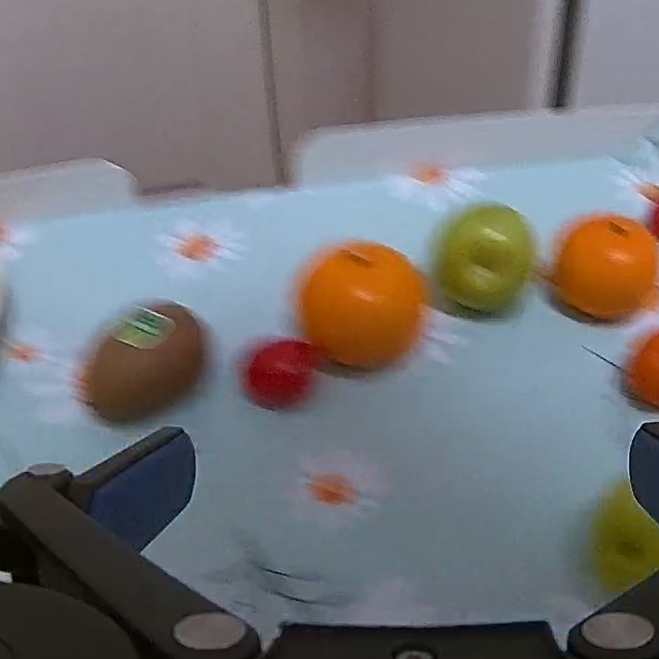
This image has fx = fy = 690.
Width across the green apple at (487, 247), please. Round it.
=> Best guess: 2 in.
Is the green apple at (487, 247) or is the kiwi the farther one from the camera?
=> The green apple is further away.
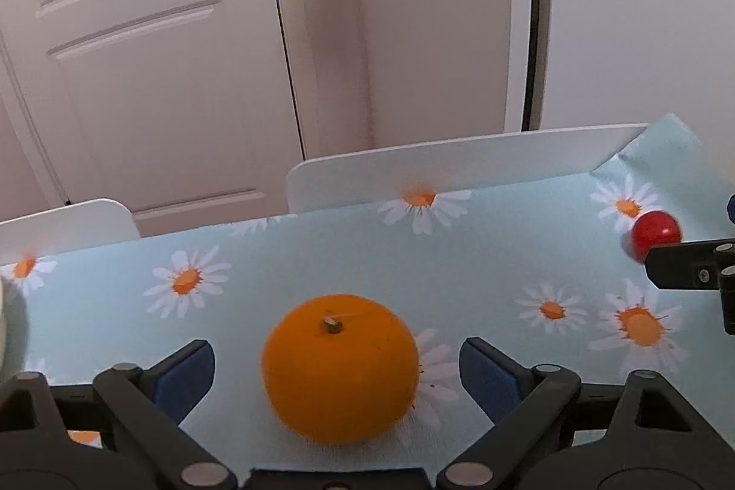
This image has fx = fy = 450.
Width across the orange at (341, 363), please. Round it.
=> Best guess: 2 in.
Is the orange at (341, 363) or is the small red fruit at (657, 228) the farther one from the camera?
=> The small red fruit is further away.
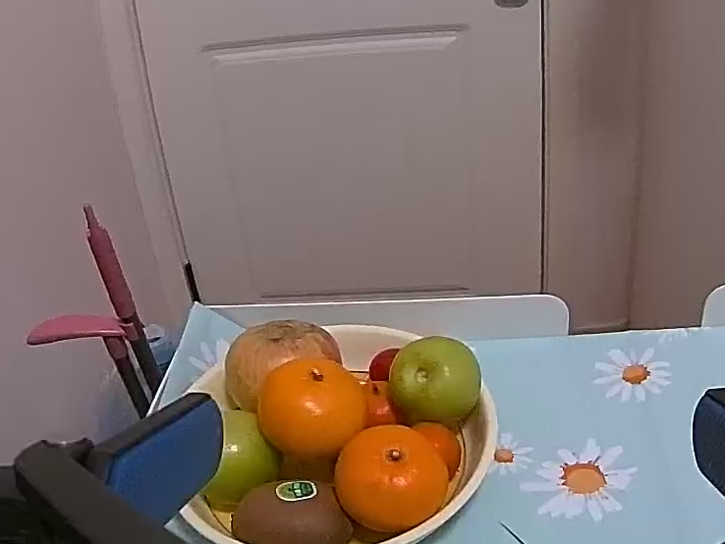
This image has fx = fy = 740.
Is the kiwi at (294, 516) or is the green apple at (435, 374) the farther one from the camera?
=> The green apple is further away.
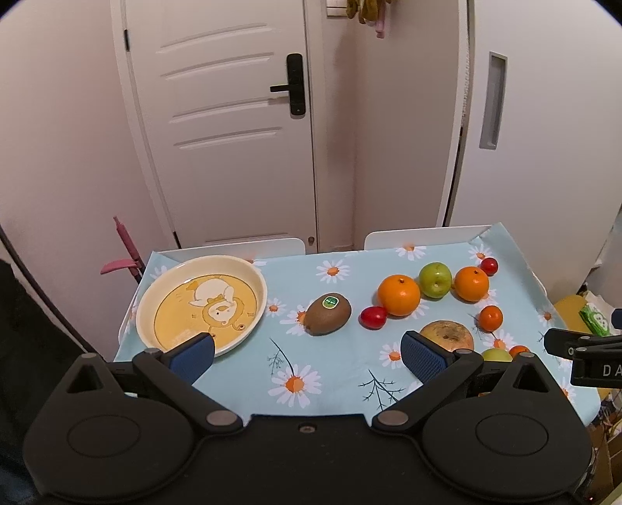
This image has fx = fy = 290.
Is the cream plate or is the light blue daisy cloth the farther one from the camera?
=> The cream plate is further away.
